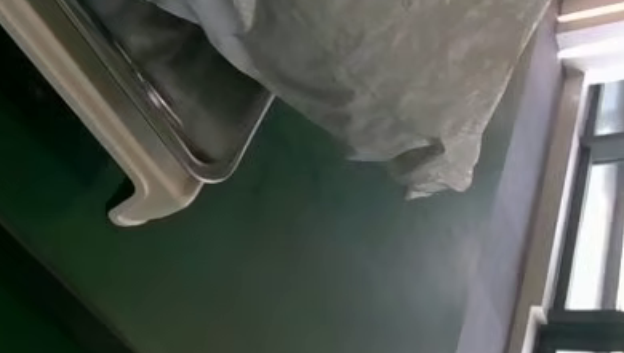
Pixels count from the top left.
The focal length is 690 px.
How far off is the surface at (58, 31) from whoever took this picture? 9.2 inches.
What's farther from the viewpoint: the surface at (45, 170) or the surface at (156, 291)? The surface at (156, 291).
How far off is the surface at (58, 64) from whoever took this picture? 9.4 inches.
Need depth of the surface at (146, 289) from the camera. 13.3 inches.
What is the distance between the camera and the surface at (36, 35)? 9.2 inches.
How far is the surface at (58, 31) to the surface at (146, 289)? 5.8 inches.
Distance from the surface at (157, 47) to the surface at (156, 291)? 5.3 inches.
